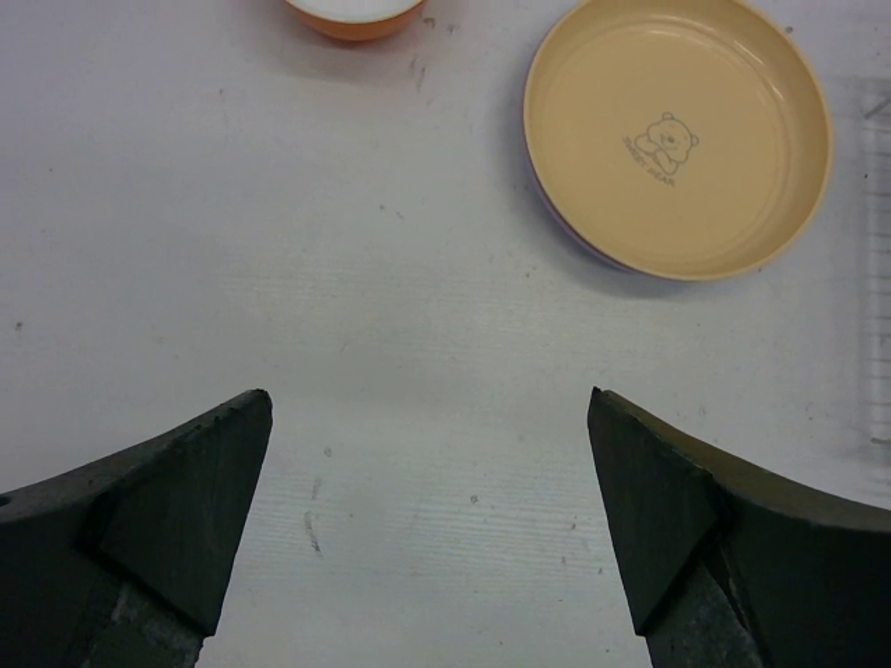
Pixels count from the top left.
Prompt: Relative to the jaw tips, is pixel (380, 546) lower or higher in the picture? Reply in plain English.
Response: Pixel (380, 546) is lower in the picture.

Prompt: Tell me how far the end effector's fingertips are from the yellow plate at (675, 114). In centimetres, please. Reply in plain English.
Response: Straight-line range from the fingertips to the yellow plate at (675, 114): 31.6 cm.

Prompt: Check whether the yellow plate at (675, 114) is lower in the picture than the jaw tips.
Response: No.

